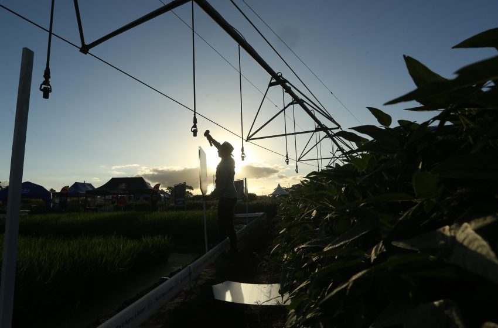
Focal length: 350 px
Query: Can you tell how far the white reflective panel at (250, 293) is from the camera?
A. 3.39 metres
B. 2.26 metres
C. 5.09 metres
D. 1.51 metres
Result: A.
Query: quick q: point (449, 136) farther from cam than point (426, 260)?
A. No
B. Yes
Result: B.
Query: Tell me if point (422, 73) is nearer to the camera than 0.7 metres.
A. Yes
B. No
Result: B.
